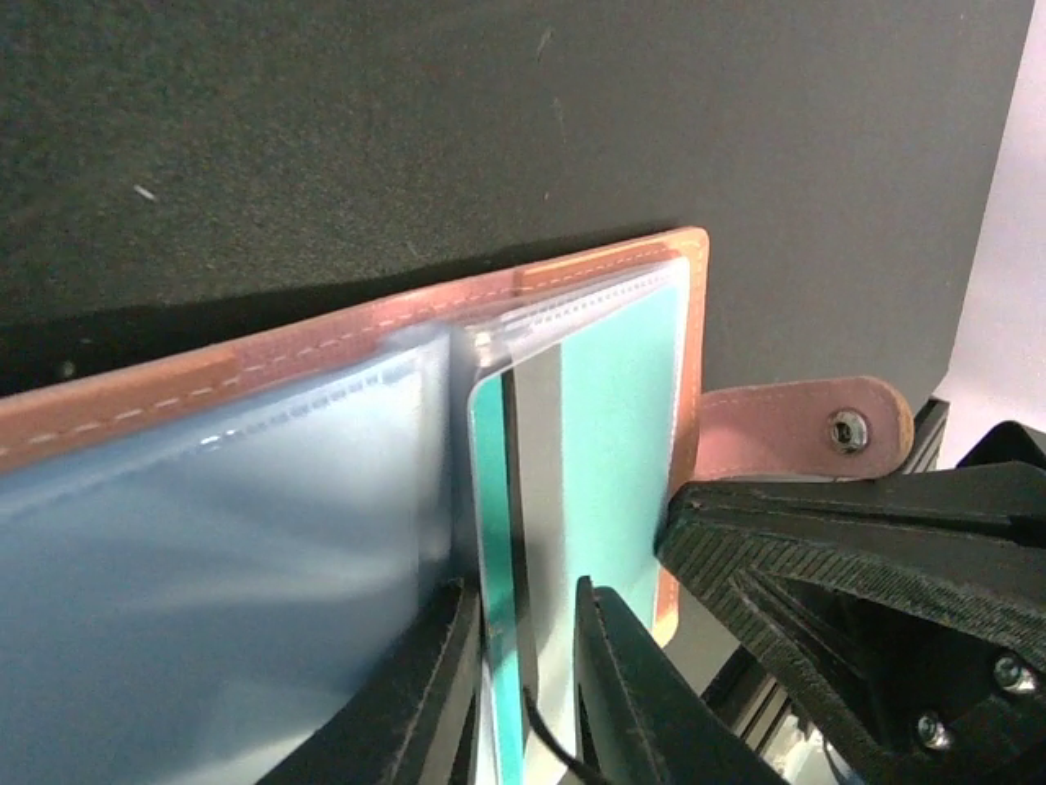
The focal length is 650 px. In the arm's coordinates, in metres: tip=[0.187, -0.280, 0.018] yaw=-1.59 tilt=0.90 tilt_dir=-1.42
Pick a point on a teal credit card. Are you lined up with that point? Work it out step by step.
Teal credit card: at (572, 429)
Spot straight below the gripper: (517, 614)
Offset right in the image ≈ 0.012 m
Offset up in the image ≈ 0.026 m
Image right, in the arm's axes = (cos(yaw), sin(yaw)) = (cos(-1.59), sin(-1.59)) = (-0.019, -1.000)
Image up, in the arm's axes = (-sin(yaw), cos(yaw)) = (1.000, -0.019)
Move = offset right · image right + offset up · image up = 0.012 · (-0.019, -1.000) + 0.026 · (1.000, -0.019) = (0.026, -0.012) m
New position = tip + move = (0.187, -0.280) + (0.026, -0.012) = (0.213, -0.292) m
Length of the move = √(0.026² + (-0.012)²) = 0.029 m
Lined up (within 0.02 m)? 0.029 ≥ 0.02, so no
